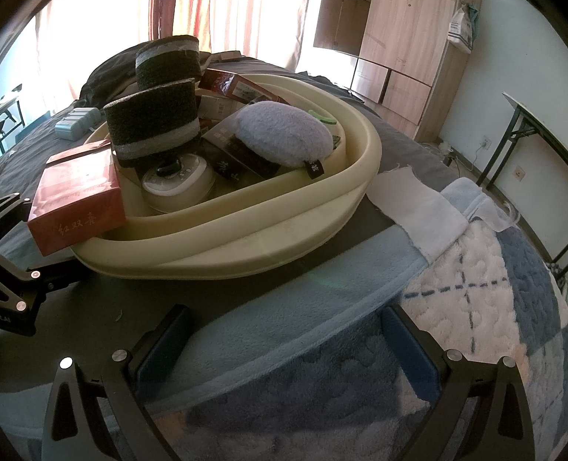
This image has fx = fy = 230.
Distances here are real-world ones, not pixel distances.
**Question:** Based on this photo, what's the distance between the spot at pixel (267, 387) and the spot at pixel (467, 204)?
**Answer:** Approx. 22.1 cm

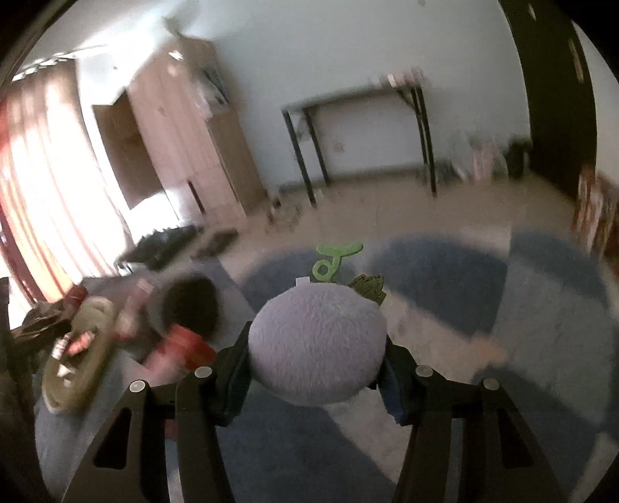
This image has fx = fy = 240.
**Question:** Based on this photo, what's the distance between the spot at pixel (138, 105) and the spot at pixel (124, 373)?
**Answer:** Approx. 236.1 cm

